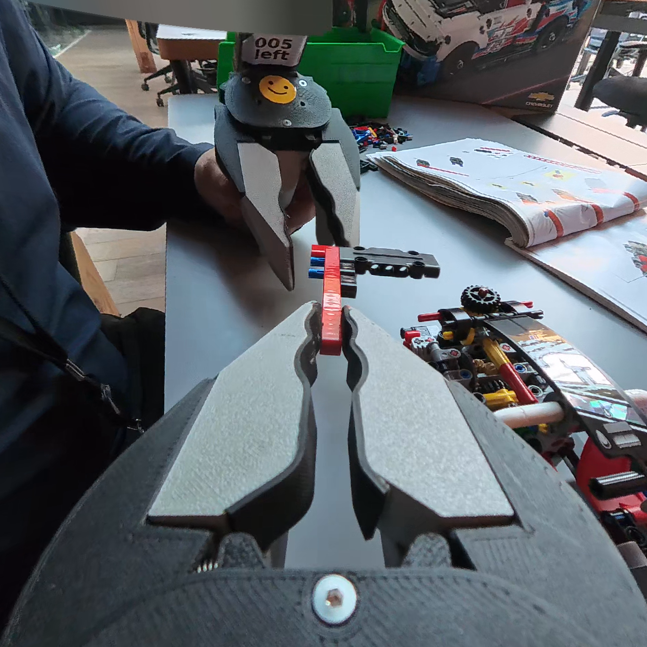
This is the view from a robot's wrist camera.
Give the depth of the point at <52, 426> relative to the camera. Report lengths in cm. Depth: 24 cm.
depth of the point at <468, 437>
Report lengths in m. It's about 0.08 m away.
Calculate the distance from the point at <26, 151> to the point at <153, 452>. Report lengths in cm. Approximately 29 cm.
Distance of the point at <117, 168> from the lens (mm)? Approximately 362 mm.
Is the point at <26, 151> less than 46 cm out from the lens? yes
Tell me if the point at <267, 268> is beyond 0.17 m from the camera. yes
